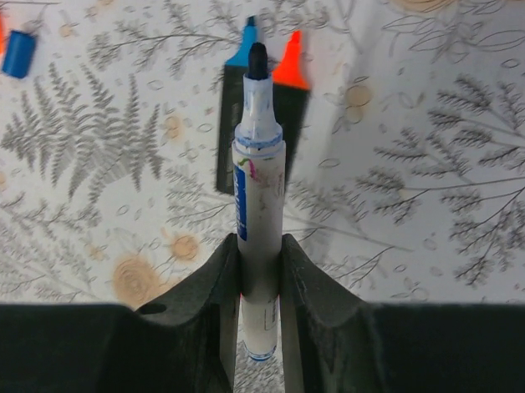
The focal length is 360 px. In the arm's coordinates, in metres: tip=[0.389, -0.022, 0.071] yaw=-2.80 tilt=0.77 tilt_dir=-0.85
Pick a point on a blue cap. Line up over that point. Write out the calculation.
Blue cap: at (20, 42)
Going straight down, the gripper lands at: (301, 209)
Error right in the picture ≈ -0.201 m
Error up in the picture ≈ 0.111 m
Picture right, in the arm's axes = (cos(yaw), sin(yaw)) = (cos(-2.80), sin(-2.80)) = (-0.942, -0.335)
Picture up, in the arm's axes = (-sin(yaw), cos(yaw)) = (0.335, -0.942)
Move = error right × picture right + error up × picture up = -0.201 × (-0.942, -0.335) + 0.111 × (0.335, -0.942) = (0.227, -0.037) m
New position = tip + move = (0.389, -0.022) + (0.227, -0.037) = (0.616, -0.059) m
Distance to move = √(0.227² + (-0.037)²) = 0.230 m
Lined up already (within 0.02 m)? 0.230 ≥ 0.02, so no
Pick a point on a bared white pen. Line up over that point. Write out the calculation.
Bared white pen: at (259, 144)
Going straight down, the gripper lands at: (301, 209)
Error right in the picture ≈ 0.016 m (measured in the arm's xy plane; from this camera angle, the point appears left of the landing spot)
Error up in the picture ≈ 0.041 m
Picture right, in the arm's axes = (cos(yaw), sin(yaw)) = (cos(-2.80), sin(-2.80)) = (-0.942, -0.335)
Picture up, in the arm's axes = (-sin(yaw), cos(yaw)) = (0.335, -0.942)
Move = error right × picture right + error up × picture up = 0.016 × (-0.942, -0.335) + 0.041 × (0.335, -0.942) = (-0.001, -0.044) m
New position = tip + move = (0.389, -0.022) + (-0.001, -0.044) = (0.388, -0.066) m
Distance to move = √((-0.001)² + (-0.044)²) = 0.044 m
Lined up already (within 0.02 m)? 0.044 ≥ 0.02, so no
